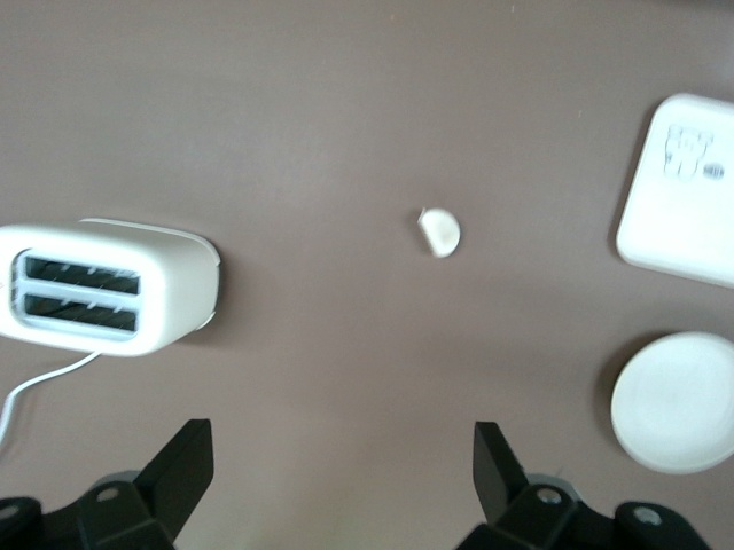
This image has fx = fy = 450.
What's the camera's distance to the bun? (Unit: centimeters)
59.8 cm.
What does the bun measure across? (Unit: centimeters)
4.9 cm.
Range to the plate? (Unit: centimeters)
63.2 cm.
